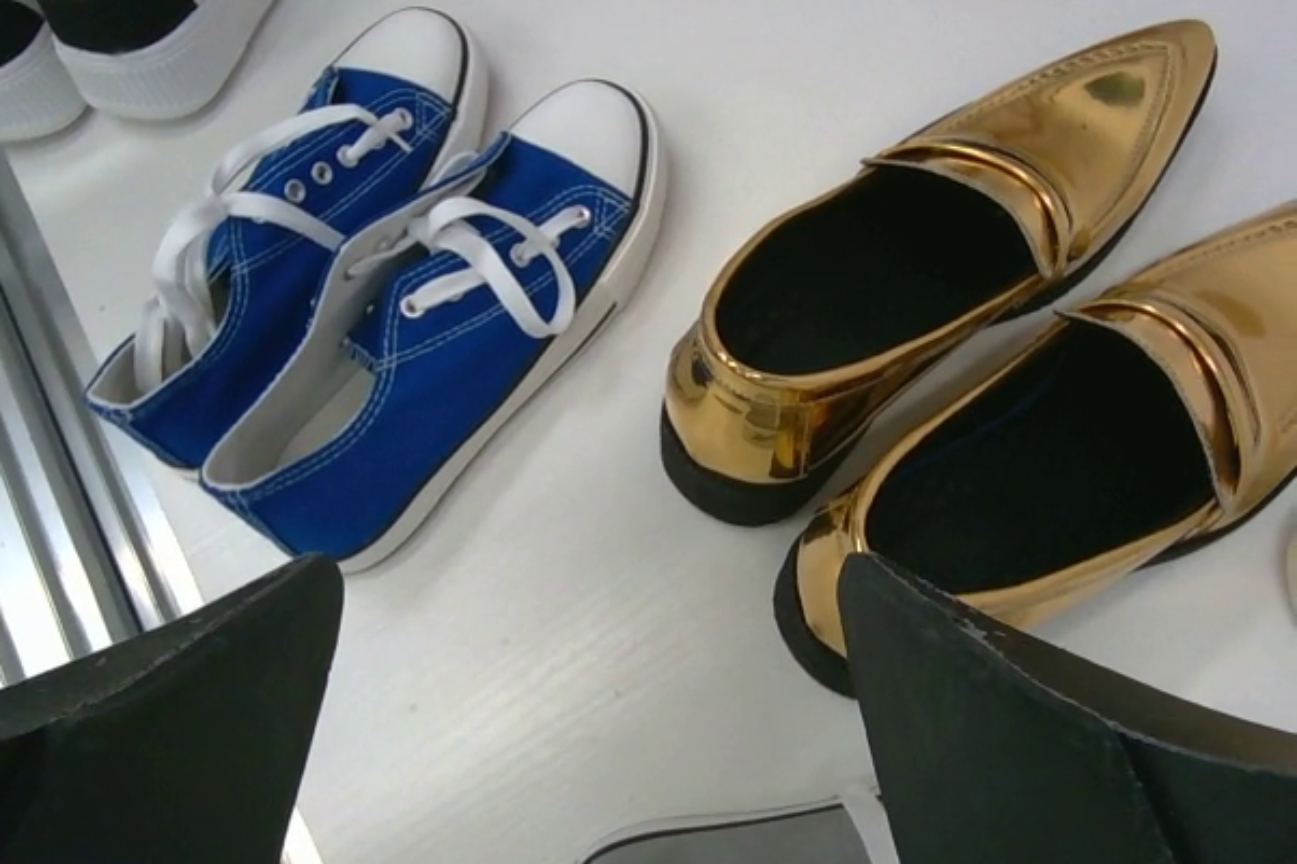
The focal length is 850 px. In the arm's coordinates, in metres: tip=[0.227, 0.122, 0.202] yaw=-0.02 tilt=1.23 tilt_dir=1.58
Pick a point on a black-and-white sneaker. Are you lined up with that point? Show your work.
Black-and-white sneaker: at (156, 18)
Going straight down, the gripper lands at: (635, 691)
Offset right in the image: about -0.227 m
Offset up in the image: about 0.313 m
Image right, in the arm's axes = (cos(yaw), sin(yaw)) = (cos(-0.02), sin(-0.02)) = (1.000, -0.020)
Image up, in the arm's axes = (-sin(yaw), cos(yaw)) = (0.020, 1.000)
Move = offset right * image right + offset up * image up = -0.227 * (1.000, -0.020) + 0.313 * (0.020, 1.000) = (-0.221, 0.318) m
New position = tip + move = (0.227, 0.122) + (-0.221, 0.318) = (0.006, 0.440) m
Length of the move = sqrt((-0.221)^2 + 0.318^2) = 0.387 m
Lined up (within 0.02 m)? 0.387 >= 0.02, so no
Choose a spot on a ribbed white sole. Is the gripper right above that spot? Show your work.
Ribbed white sole: at (169, 80)
Going straight down, the gripper lands at: (635, 691)
Offset right in the image: about -0.233 m
Offset up in the image: about 0.299 m
Image right, in the arm's axes = (cos(yaw), sin(yaw)) = (cos(-0.02), sin(-0.02)) = (1.000, -0.020)
Image up, in the arm's axes = (-sin(yaw), cos(yaw)) = (0.020, 1.000)
Move = offset right * image right + offset up * image up = -0.233 * (1.000, -0.020) + 0.299 * (0.020, 1.000) = (-0.227, 0.304) m
New position = tip + move = (0.227, 0.122) + (-0.227, 0.304) = (0.000, 0.426) m
Length of the move = sqrt((-0.227)^2 + 0.304^2) = 0.379 m
Lined up (within 0.02 m)? 0.379 >= 0.02, so no
